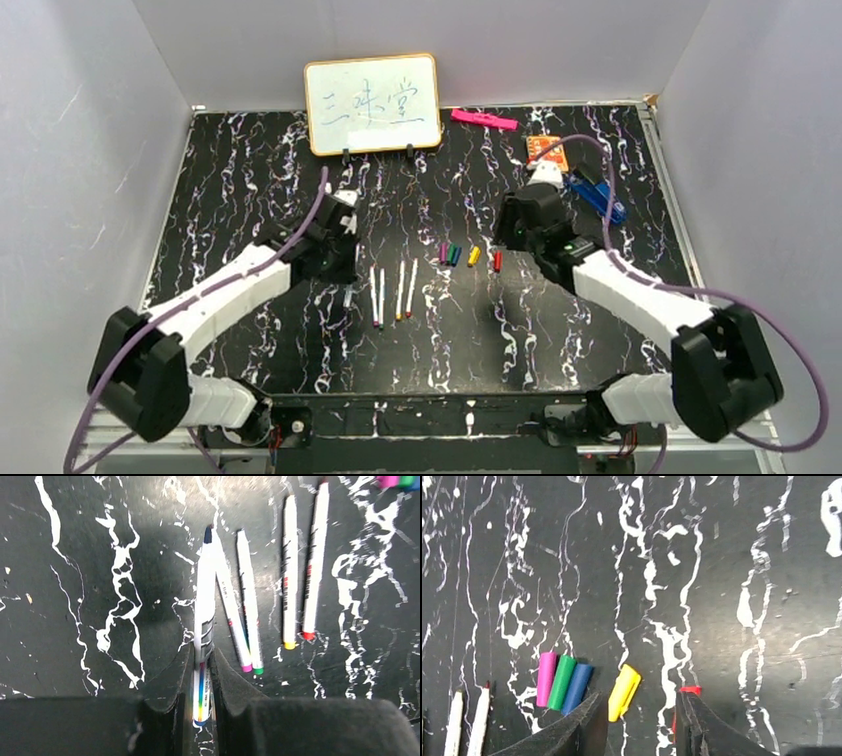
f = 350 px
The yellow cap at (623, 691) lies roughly 10.4 cm from the fingertips.
